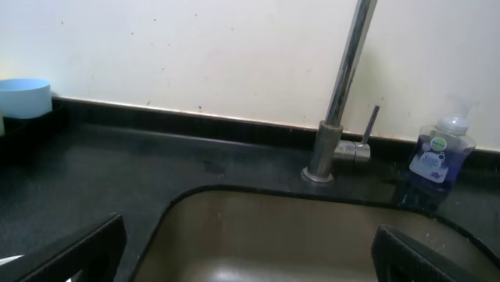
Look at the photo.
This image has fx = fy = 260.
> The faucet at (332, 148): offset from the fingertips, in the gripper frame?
Right by 125 mm, down by 123 mm, forward by 278 mm.
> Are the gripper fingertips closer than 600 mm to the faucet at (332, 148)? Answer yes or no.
Yes.
